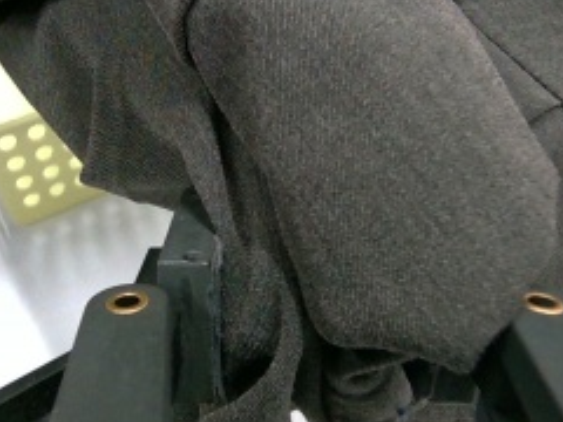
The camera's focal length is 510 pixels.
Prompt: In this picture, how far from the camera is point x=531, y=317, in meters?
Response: About 0.069 meters

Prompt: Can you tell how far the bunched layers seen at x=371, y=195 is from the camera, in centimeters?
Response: About 7.0 centimeters

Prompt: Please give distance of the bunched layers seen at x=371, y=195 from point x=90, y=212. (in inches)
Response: About 10.6 inches

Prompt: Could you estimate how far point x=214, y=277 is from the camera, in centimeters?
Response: About 7.9 centimeters

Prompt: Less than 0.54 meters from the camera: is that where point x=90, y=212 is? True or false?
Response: True

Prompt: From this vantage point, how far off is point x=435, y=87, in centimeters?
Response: About 6.9 centimeters

